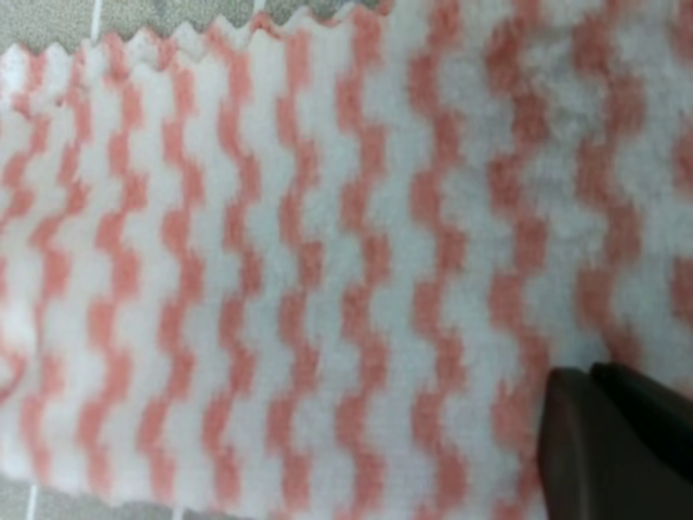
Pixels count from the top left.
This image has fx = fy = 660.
1. I want to know how far point (x=615, y=187) is from the camera. (Unit: m) Reply in plain English.
In this image, the depth of point (x=615, y=187) is roughly 0.125 m.
2. Give me the depth of point (x=684, y=205). (Unit: m) Reply in plain English.
Judging by eye, point (x=684, y=205) is 0.121 m from the camera.
3. Please tell me the depth of point (x=136, y=77) as seen from the camera. (Unit: m) Reply in plain English.
Point (x=136, y=77) sits 0.170 m from the camera.
